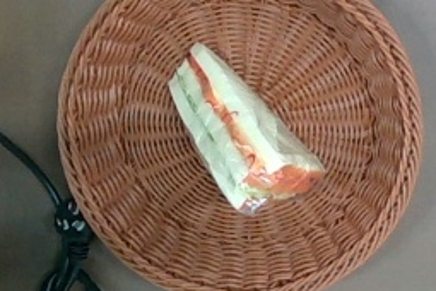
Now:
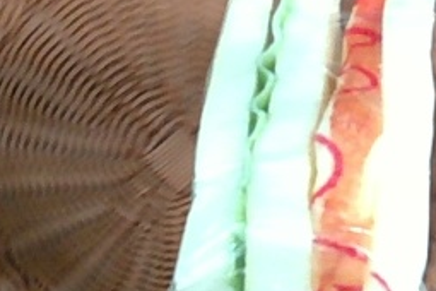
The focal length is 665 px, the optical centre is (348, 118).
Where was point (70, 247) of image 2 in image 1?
[198, 196]
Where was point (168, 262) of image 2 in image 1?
hidden
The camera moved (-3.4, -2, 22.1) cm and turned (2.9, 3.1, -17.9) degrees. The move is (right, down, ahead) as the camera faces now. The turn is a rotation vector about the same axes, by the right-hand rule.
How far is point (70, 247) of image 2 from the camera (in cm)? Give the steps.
Same point in image 1: (198, 196)
Lens distortion: small
Without the rotation = (198, 196) rotated by (-2.9, -3.1, 17.9) degrees = (137, 174)
Parallax in y = 174 - 247 = -73 px
Pixels from centre = 174 - 118 = 56 px
Depth = (focal length * move down - pixels from centre * move ahead) / parallax = (665 * (-2) - 56 * 22.1) / (-73) = (-1330 - 1237.6) / (-73) = -2567.6 / (-73) = 35.2 cm
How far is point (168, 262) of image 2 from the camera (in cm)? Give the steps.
Same point in image 1: hidden, so can't triangulate
Estimated depth ~ 35.0 cm
